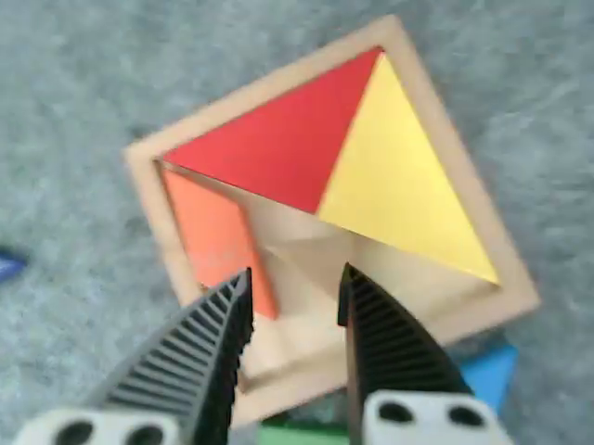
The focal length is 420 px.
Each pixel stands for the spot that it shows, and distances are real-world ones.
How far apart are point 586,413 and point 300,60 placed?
0.169 m

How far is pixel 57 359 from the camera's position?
18.7 cm

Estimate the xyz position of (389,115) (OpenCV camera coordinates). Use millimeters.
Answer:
(36, -41, 161)

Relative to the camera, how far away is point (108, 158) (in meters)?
0.189

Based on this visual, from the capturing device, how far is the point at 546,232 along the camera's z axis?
0.156 meters

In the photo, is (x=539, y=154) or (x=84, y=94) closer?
(x=539, y=154)

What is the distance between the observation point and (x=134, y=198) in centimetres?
18.5

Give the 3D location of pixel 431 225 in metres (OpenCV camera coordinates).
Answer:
(0.051, 0.001, 0.157)

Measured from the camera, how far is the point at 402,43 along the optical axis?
6.42 inches

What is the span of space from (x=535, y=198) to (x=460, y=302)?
4.8 cm

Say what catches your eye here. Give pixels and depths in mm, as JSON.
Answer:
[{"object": "yellow triangle", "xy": [398, 199], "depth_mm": 158}, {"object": "red triangle", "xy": [279, 144], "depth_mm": 166}, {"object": "square wooden tray", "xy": [452, 158], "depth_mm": 158}]

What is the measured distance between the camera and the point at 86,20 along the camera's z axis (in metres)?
0.196

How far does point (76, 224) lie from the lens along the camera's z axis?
0.189m

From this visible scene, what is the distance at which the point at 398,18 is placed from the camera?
17.0 centimetres

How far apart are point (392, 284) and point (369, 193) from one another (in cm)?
3.6

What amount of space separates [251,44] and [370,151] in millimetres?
71
